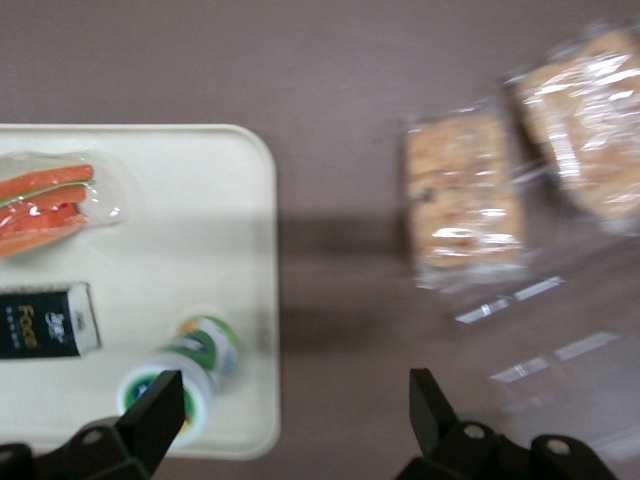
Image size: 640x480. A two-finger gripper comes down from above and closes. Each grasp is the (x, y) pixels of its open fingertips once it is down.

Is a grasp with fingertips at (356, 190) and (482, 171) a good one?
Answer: No

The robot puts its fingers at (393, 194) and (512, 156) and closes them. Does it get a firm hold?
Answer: Yes

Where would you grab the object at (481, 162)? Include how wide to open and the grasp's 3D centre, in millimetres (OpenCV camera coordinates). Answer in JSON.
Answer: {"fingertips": [[389, 199], [517, 187]], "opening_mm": 85, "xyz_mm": [86, -31, 257]}

